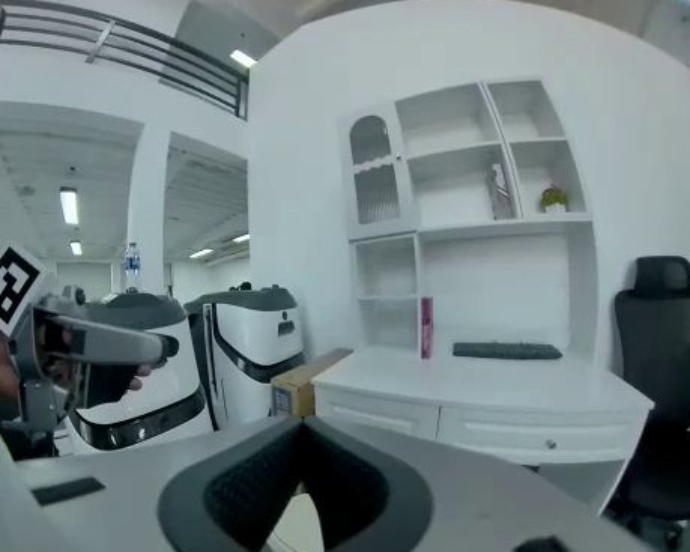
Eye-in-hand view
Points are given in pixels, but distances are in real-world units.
| the spot at <390, 361> to the spot at <121, 121> straight line | 2.34 metres |
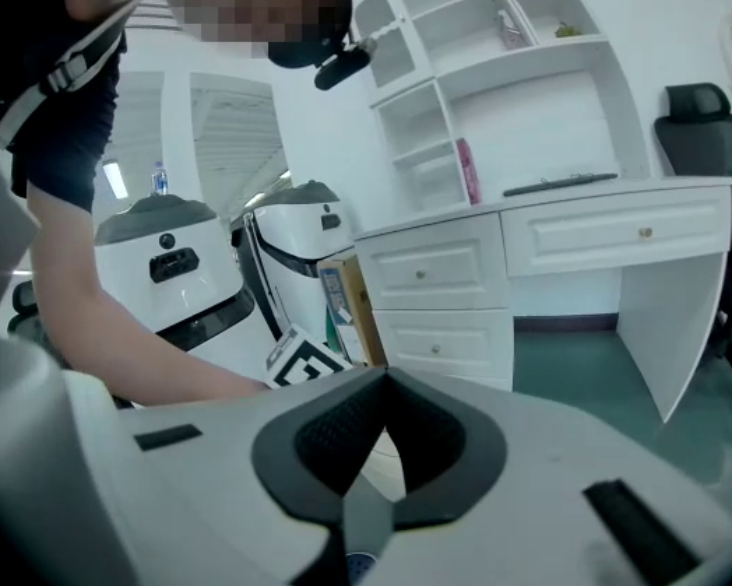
| the spot at <200, 308> to the spot at <475, 251> straight line | 0.86 metres |
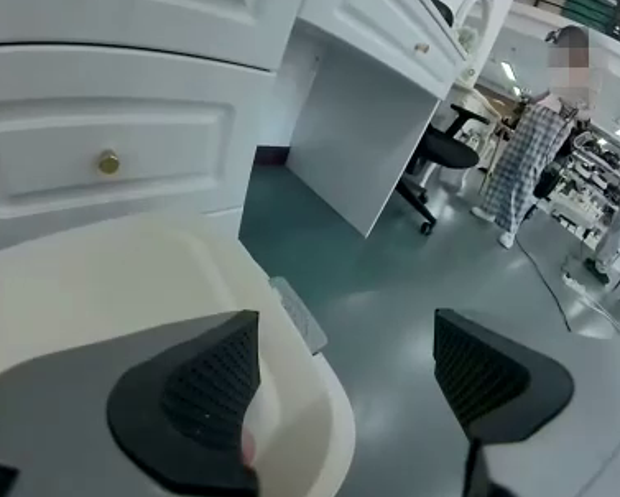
| the spot at <388, 348> to the spot at <430, 361> straight line | 0.15 metres |
